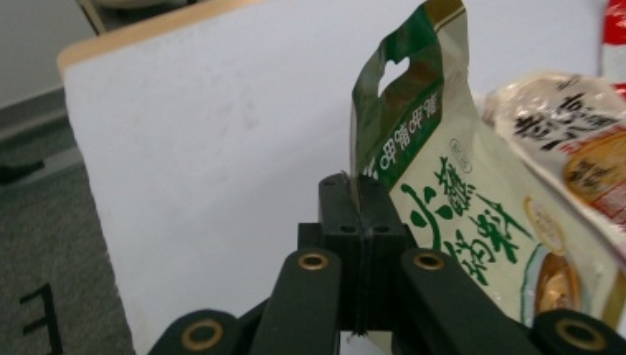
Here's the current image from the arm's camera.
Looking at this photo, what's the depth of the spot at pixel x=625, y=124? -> about 9.1 inches
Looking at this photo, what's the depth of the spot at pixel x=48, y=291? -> about 34.9 inches
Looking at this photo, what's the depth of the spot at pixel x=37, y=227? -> about 39.6 inches
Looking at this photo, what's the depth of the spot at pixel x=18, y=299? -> about 34.5 inches
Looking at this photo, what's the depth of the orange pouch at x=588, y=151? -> about 8.6 inches
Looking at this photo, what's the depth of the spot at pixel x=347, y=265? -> about 3.2 inches
